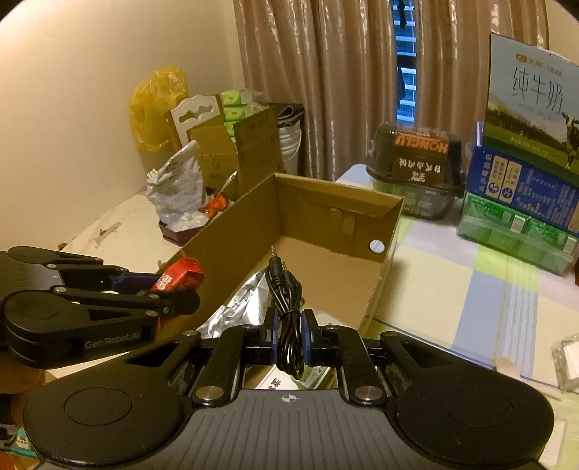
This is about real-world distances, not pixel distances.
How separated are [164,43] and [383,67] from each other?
1.25 metres

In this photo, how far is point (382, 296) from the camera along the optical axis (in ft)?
1.26

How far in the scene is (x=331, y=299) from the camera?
1.269ft

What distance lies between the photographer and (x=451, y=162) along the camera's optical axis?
40.9 centimetres

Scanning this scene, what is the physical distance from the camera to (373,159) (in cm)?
48.5

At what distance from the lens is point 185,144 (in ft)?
3.96

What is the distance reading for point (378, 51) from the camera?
3.564 feet

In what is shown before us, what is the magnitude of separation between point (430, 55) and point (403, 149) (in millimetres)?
1061

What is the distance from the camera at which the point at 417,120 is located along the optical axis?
1206 mm

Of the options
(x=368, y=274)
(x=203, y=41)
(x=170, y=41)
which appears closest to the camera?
(x=368, y=274)

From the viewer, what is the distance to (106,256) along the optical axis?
985 mm

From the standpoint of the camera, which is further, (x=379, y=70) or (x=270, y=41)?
(x=270, y=41)

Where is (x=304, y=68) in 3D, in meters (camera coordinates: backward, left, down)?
(-1.305, -0.087, -1.050)

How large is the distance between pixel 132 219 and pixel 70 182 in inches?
17.43

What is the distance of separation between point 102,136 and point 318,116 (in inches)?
48.77

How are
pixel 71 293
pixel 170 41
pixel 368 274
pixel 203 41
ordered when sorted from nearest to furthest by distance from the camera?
1. pixel 71 293
2. pixel 368 274
3. pixel 170 41
4. pixel 203 41

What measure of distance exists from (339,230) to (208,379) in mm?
385

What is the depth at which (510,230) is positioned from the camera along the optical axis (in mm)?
372

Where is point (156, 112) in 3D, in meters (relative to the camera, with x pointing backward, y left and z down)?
(-1.113, 0.663, -0.694)

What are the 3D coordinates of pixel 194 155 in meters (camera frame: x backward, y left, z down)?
(-0.998, 0.383, -0.383)

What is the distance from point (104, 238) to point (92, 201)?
0.29 meters

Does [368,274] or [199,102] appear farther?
[199,102]

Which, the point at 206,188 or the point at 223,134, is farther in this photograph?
the point at 206,188
